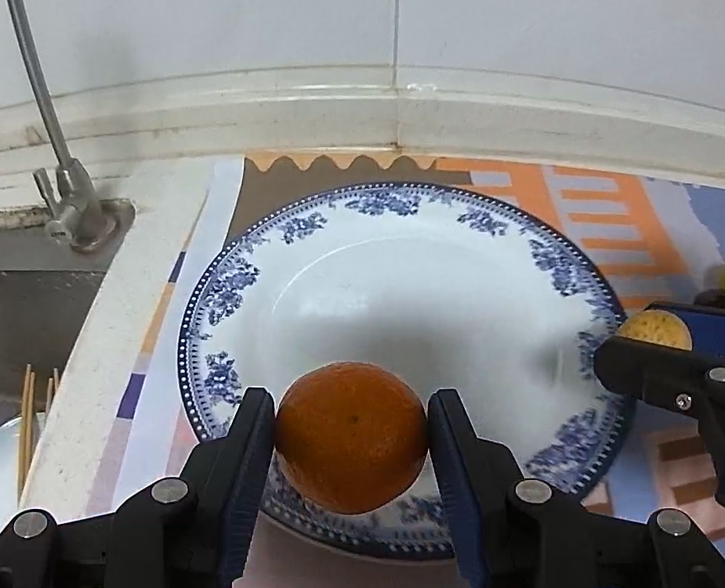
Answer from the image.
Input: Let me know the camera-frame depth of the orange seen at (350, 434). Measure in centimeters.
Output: roughly 10.9 cm
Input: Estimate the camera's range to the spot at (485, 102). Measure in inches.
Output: roughly 12.8 in
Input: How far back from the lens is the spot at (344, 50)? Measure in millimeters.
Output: roughly 309 mm
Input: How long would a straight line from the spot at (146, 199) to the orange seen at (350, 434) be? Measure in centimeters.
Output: roughly 27.1 cm
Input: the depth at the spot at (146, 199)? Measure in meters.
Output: roughly 0.312 m
